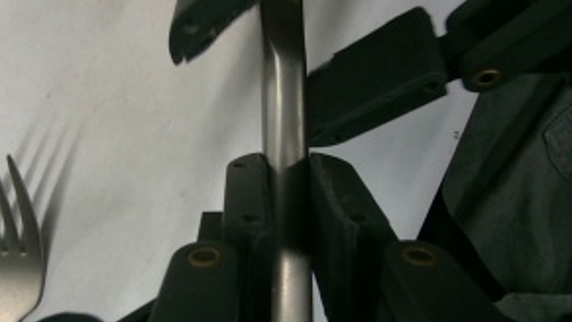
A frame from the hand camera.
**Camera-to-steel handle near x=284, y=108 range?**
Approx. 3.4 inches

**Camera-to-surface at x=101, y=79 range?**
Approx. 5.6 inches

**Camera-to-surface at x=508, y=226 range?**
Approx. 9.6 inches

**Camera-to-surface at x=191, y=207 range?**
Approx. 5.9 inches

